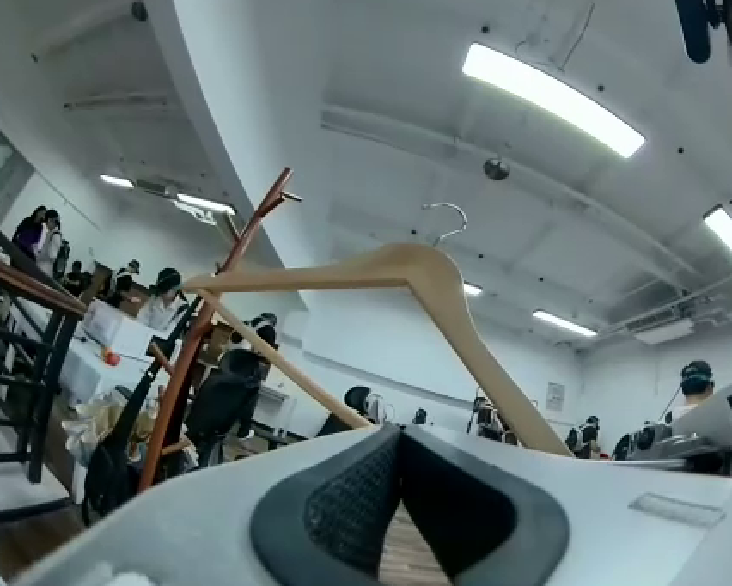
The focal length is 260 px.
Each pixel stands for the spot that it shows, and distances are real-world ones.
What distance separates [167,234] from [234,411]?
198.49 inches

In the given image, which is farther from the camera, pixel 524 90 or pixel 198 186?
pixel 198 186

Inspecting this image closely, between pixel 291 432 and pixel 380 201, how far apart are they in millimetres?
3780

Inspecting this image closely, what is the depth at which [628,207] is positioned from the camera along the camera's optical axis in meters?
1.92

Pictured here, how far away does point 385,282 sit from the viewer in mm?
220

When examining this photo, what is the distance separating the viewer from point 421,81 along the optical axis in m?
1.86

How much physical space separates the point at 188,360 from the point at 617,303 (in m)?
5.30

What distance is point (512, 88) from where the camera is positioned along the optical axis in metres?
1.10

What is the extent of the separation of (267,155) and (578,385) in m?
6.37

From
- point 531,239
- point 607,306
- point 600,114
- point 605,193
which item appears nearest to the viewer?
point 600,114

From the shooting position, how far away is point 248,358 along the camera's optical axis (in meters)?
1.28

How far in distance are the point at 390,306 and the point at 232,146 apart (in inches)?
140.28

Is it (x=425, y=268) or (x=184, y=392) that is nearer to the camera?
(x=425, y=268)

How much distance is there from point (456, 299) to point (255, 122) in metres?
2.02

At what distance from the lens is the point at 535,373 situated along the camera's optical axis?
423.5cm

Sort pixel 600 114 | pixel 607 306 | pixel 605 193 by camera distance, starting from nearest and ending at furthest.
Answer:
pixel 600 114 < pixel 605 193 < pixel 607 306

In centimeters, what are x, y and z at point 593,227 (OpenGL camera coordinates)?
(253.9, 77.1, -224.9)

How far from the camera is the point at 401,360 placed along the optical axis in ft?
14.00

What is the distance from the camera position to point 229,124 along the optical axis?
1355 millimetres

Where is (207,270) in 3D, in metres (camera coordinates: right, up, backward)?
(-3.034, 0.435, -4.626)

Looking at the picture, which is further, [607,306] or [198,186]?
[198,186]

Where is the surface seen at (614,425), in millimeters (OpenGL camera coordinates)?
(4331, -2352, -3056)

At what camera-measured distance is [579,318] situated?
3600mm
